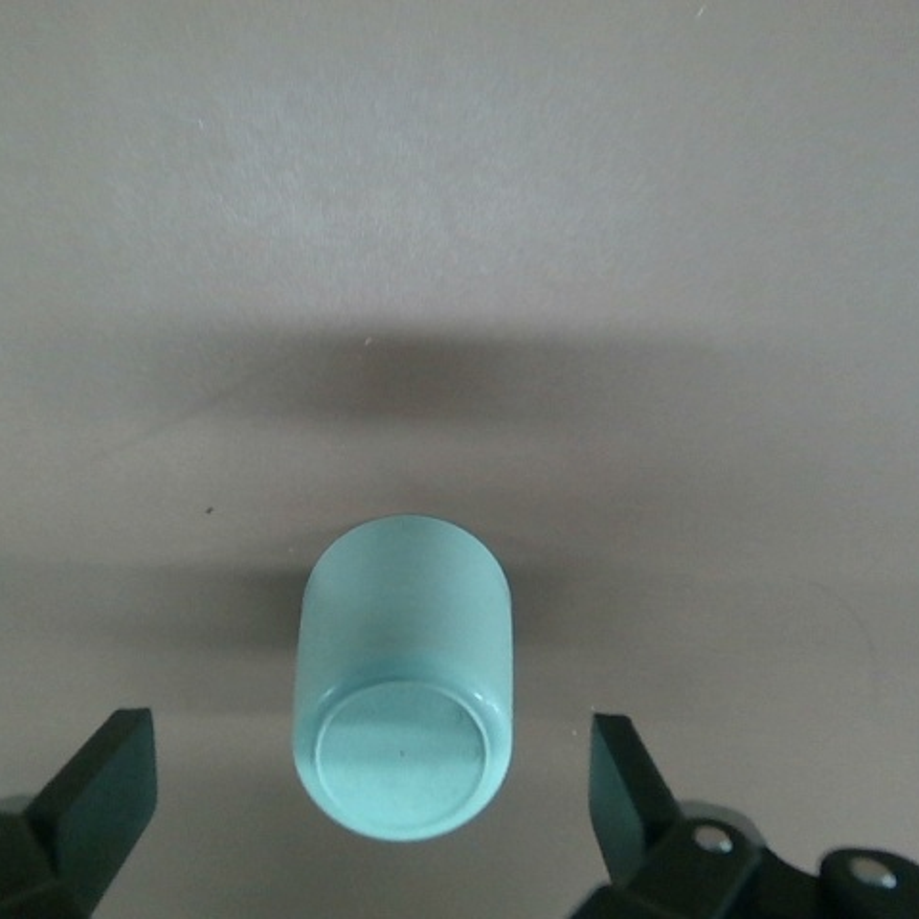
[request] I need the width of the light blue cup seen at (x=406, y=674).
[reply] 5.8 centimeters
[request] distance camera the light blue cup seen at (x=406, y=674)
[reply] 18.0 centimeters
